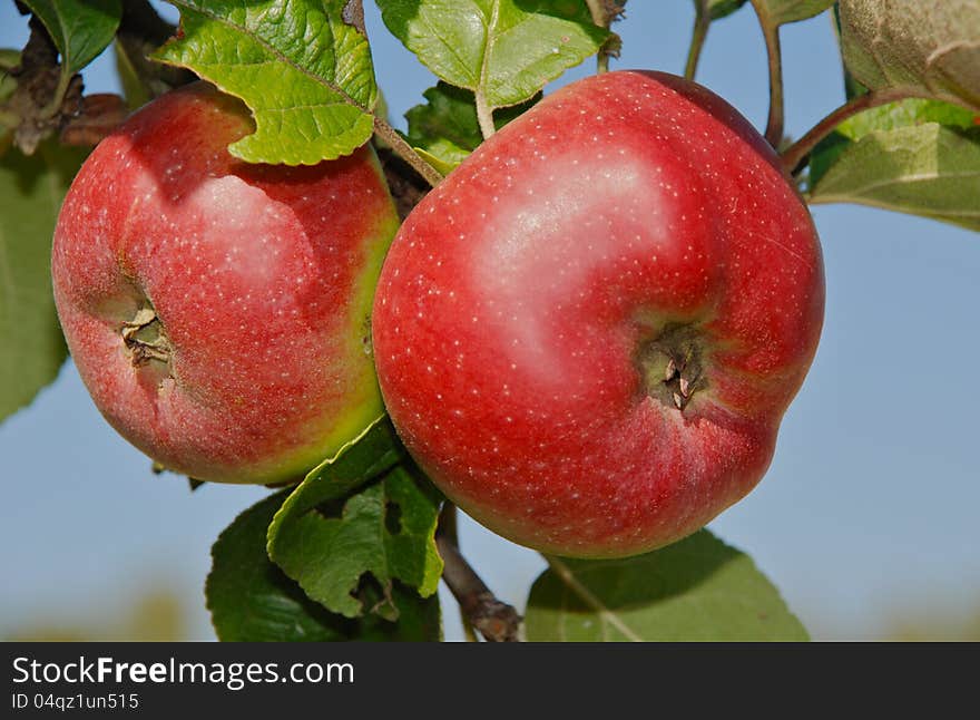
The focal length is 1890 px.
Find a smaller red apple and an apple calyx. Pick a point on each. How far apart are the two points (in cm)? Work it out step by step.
Smaller red apple: at (222, 291), depth ~ 31.3 cm
Apple calyx: at (673, 366), depth ~ 31.1 cm
Gap across the image ~ 7.6 cm
Depth gap = 31.3 - 31.1 = 0.2 cm
Straight-line distance = sqrt(gap across the image**2 + depth gap**2) = sqrt(7.6**2 + 0.2**2) = 7.6 cm
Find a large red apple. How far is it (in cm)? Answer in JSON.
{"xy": [603, 319], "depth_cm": 29.9}
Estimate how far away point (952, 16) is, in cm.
28.9
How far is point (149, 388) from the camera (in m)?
0.333
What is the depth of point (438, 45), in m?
0.332
